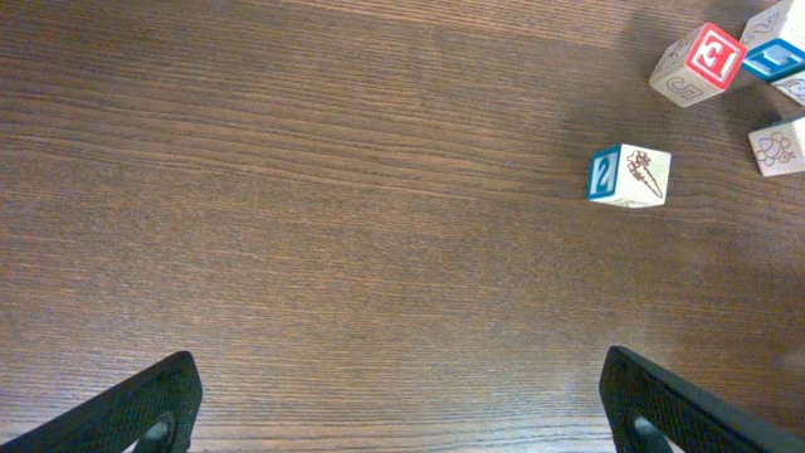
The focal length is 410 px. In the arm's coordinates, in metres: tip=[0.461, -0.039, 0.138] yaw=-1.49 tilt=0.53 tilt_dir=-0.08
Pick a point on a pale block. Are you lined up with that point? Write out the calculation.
Pale block: pixel (777, 140)
Where the gripper would land: (378, 300)
Error right in the image ≈ 0.245 m
Error up in the image ≈ 0.100 m
Image right, in the arm's axes = (cos(yaw), sin(yaw)) = (cos(-1.49), sin(-1.49)) = (0.081, -0.997)
Image up, in the arm's axes = (-sin(yaw), cos(yaw)) = (0.997, 0.081)
Move = error right · image right + error up · image up = 0.245 · (0.081, -0.997) + 0.100 · (0.997, 0.081) = (0.120, -0.236) m
New position = tip + move = (0.461, -0.039) + (0.120, -0.236) = (0.581, -0.275) m
Distance to move = √(0.120² + (-0.236)²) = 0.265 m
Lined up (within 0.02 m)? 0.265 ≥ 0.02, so no
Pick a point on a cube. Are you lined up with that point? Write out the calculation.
Cube: pixel (630, 170)
Where the gripper would land: (378, 300)
Error right in the image ≈ 0.139 m
Error up in the image ≈ 0.075 m
Image right, in the arm's axes = (cos(yaw), sin(yaw)) = (cos(-1.49), sin(-1.49)) = (0.081, -0.997)
Image up, in the arm's axes = (-sin(yaw), cos(yaw)) = (0.997, 0.081)
Move = error right · image right + error up · image up = 0.139 · (0.081, -0.997) + 0.075 · (0.997, 0.081) = (0.086, -0.133) m
New position = tip + move = (0.461, -0.039) + (0.086, -0.133) = (0.547, -0.172) m
Distance to move = √(0.086² + (-0.133)²) = 0.158 m
Lined up (within 0.02 m)? 0.158 ≥ 0.02, so no
